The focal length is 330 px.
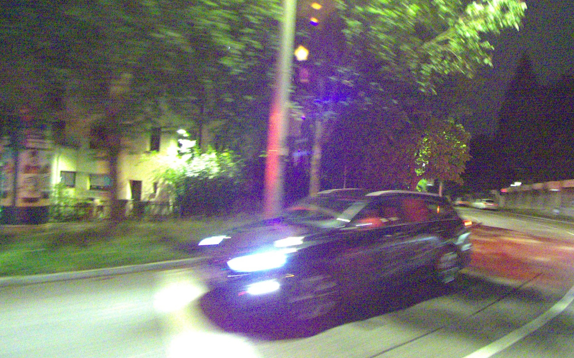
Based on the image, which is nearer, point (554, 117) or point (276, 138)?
point (276, 138)

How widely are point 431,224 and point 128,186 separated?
16.1 meters

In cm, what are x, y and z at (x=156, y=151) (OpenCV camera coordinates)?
(-646, -132, 1633)

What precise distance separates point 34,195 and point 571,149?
1564 inches

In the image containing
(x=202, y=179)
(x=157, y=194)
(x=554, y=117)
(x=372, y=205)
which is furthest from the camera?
(x=554, y=117)

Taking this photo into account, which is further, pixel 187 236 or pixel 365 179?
pixel 365 179

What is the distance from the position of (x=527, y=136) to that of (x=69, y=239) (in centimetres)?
4768

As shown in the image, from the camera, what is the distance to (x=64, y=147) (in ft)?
57.9

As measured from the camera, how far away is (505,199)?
4740 centimetres

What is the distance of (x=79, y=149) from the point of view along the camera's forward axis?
18068 mm

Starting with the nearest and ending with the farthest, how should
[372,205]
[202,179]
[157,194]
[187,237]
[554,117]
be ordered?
[372,205] < [187,237] < [202,179] < [157,194] < [554,117]

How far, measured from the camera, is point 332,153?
16231 mm

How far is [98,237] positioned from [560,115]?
1737 inches

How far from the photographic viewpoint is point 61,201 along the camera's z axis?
1588cm

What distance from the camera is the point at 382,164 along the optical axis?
15181mm

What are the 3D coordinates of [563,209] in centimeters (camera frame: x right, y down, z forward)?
(2608, 276, 3007)

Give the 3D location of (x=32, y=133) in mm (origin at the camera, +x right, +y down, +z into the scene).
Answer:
(-8551, -1457, 11183)

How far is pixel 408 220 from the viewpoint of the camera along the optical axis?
464 cm

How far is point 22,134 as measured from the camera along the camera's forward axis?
434 inches

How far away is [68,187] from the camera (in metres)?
18.0

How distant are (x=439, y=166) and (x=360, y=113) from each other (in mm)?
4477

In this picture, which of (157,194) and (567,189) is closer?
(157,194)

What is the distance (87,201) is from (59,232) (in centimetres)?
901
